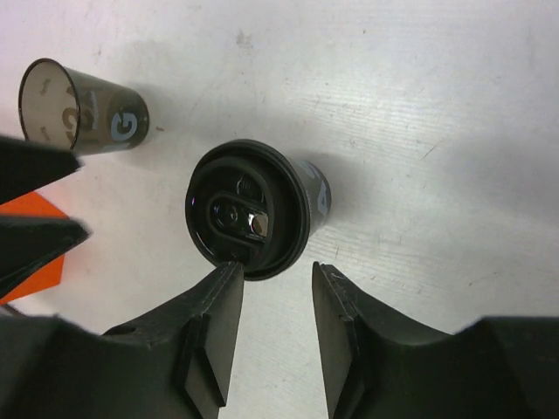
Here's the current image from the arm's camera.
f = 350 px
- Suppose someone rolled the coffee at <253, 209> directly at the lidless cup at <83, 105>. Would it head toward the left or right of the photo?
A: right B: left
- B: left
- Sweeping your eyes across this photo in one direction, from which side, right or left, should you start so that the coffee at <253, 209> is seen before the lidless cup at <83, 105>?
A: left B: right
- B: right
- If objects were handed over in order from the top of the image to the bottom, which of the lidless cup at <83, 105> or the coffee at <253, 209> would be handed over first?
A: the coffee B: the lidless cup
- B: the lidless cup
